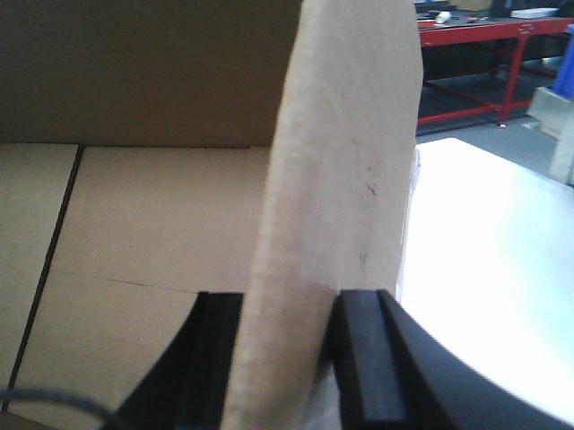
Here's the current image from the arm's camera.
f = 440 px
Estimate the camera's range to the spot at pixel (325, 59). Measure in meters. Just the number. 0.100
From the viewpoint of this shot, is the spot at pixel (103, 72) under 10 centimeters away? no
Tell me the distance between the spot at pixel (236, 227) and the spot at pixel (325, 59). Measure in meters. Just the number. 0.276
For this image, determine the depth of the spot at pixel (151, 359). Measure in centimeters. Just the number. 34.3
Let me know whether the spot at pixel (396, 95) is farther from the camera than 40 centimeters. no
